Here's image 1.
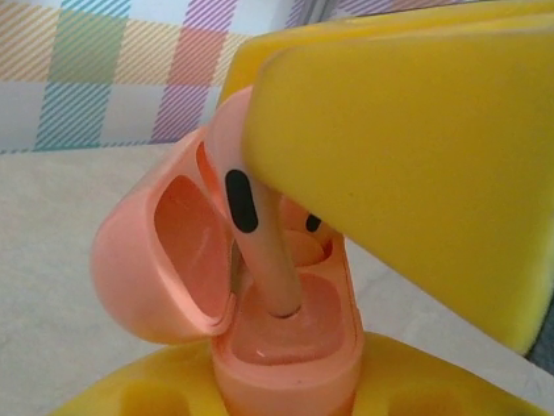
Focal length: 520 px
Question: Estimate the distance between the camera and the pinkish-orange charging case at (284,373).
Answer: 6.8 centimeters

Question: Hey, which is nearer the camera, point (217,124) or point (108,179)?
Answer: point (217,124)

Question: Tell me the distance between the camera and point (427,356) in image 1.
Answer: 7.8 centimeters

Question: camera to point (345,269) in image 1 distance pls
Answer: 8.9 centimeters

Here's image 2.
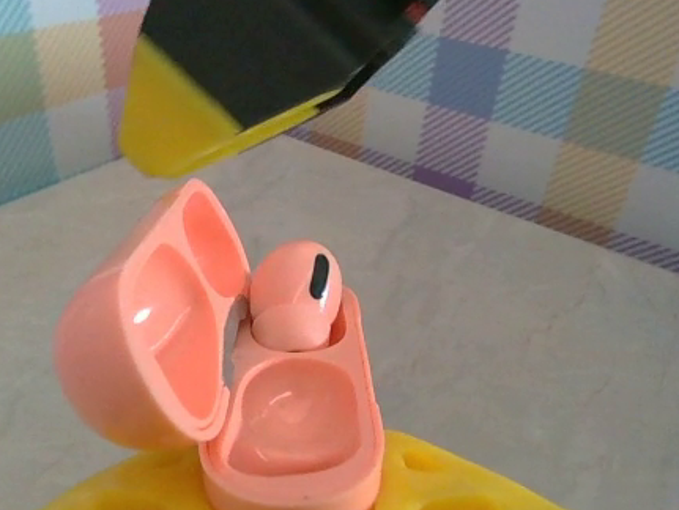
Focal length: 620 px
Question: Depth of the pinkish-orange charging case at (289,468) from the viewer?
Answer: 6.9 centimeters

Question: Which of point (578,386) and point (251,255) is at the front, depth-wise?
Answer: point (578,386)

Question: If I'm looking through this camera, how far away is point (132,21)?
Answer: 73.2 centimeters

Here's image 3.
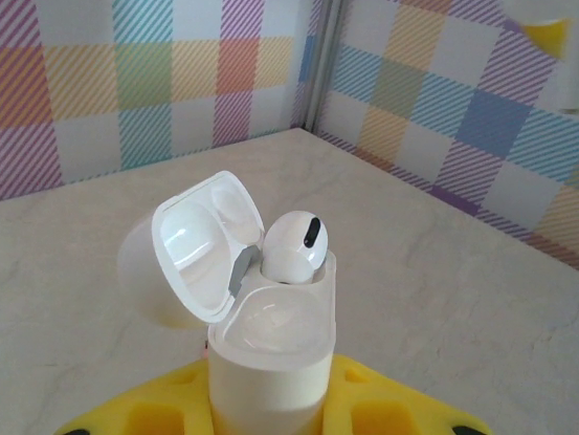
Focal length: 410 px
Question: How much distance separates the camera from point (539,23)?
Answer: 7.9 centimeters

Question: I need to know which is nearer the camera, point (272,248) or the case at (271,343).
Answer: the case at (271,343)

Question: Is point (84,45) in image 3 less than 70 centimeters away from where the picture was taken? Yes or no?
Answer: yes

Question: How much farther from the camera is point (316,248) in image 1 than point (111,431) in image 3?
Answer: 3.6 centimeters

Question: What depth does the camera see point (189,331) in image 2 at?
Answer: 7.8 centimeters

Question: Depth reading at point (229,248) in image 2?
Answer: 10.7 centimeters

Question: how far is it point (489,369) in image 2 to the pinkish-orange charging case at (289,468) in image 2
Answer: 46.2 centimeters

